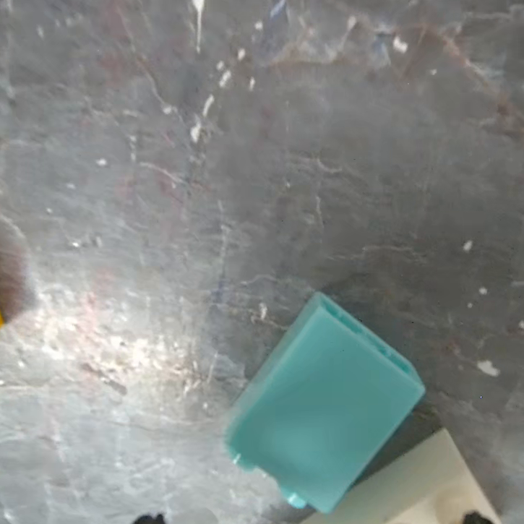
* **required jaw opening for the glossy blue oblong brick:** 0.033 meters.
* **the glossy blue oblong brick depth:** 0.112 meters.
